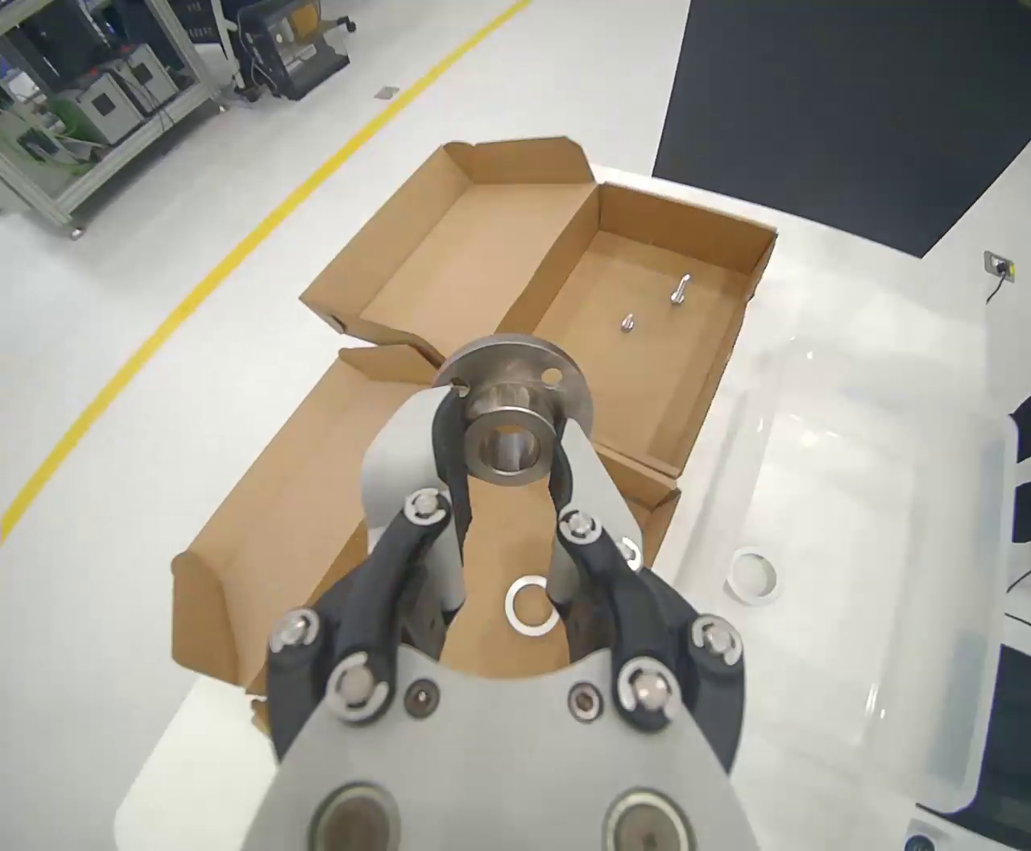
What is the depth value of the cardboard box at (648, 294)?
46.9 centimetres
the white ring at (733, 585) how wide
4.5 centimetres
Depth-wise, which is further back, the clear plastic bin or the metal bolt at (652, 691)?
The clear plastic bin
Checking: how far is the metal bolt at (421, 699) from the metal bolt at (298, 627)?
2.9 centimetres
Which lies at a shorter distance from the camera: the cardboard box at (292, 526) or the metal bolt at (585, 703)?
The metal bolt
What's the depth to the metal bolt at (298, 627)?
7.1 centimetres
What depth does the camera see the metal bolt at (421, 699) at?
6.1 centimetres
